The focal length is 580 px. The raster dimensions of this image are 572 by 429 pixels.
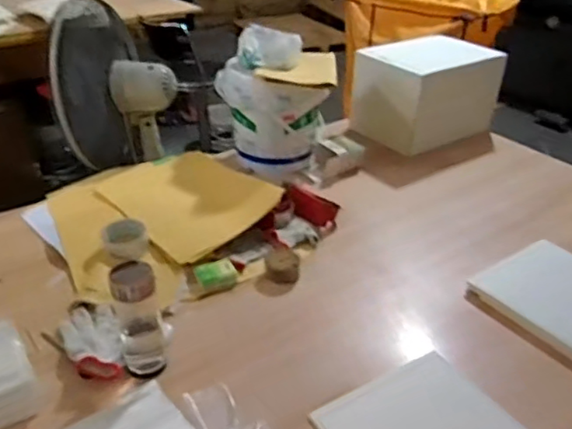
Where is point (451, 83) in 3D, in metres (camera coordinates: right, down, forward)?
(0.454, -0.355, 1.577)

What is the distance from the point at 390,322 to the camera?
108.7 cm

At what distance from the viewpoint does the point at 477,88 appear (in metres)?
1.616

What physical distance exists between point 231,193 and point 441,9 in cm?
170.2

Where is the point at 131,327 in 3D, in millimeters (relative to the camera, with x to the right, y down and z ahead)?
(-242, 179, 914)

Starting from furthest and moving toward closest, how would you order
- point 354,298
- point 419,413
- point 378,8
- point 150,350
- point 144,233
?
point 378,8 > point 144,233 > point 354,298 > point 150,350 > point 419,413

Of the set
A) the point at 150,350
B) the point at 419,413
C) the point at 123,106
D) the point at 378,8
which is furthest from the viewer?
the point at 378,8

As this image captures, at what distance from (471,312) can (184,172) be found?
75.8 centimetres

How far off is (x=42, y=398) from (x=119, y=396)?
11.4 cm

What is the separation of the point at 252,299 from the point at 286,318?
0.077 metres

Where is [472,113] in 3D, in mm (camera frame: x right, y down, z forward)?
(542, -291, 1664)

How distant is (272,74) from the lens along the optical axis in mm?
1408

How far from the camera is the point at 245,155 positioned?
155.7cm

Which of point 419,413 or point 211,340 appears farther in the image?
point 211,340

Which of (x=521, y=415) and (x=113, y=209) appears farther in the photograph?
(x=113, y=209)

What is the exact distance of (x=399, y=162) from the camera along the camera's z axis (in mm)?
1772

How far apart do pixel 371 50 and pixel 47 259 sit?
39.46 inches

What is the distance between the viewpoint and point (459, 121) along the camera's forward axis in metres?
1.672

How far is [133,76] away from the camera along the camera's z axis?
59.78 inches

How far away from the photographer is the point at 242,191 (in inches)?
49.90

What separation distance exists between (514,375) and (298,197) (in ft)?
1.946

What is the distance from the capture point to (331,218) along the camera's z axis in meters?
1.320

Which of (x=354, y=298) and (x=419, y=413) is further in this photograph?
(x=354, y=298)
